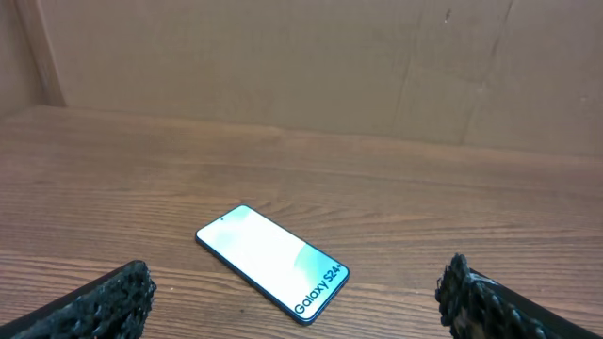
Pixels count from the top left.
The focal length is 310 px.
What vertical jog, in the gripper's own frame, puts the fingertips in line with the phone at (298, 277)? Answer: 14.7 cm down
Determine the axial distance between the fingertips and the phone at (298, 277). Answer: About 14.5 cm
